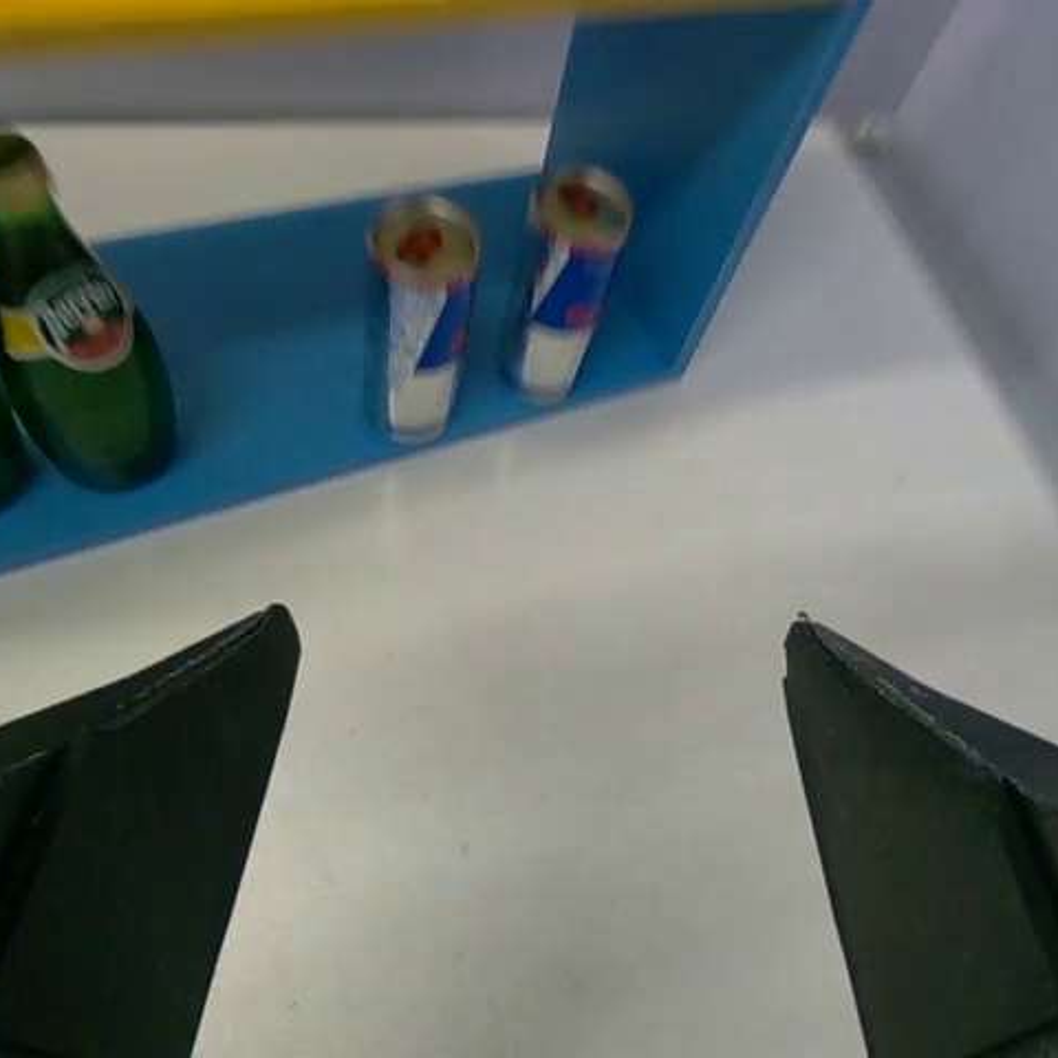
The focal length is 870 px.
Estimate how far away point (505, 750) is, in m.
0.439
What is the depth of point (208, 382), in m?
0.490
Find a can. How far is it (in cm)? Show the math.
Location: (426, 243)
Endpoints: (371, 319), (470, 317)
Size in the image = √((470 − 371)² + (319 − 317)²) = 99 px
Physical size ≈ 4.9 cm
Distance from the camera = focal length × physical size / size in the image = 870 × 4.9 / 99 = 43.1 cm
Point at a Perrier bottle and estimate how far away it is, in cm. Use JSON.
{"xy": [73, 342], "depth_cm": 35.5}
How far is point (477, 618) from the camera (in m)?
0.470
